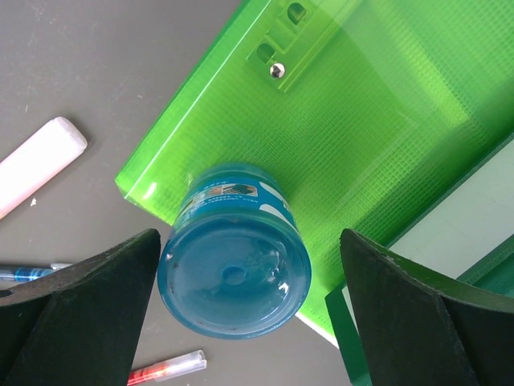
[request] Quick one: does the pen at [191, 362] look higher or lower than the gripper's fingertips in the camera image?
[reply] Lower
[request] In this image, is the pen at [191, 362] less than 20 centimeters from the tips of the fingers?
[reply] Yes
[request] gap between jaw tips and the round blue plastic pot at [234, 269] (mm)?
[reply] 24 millimeters
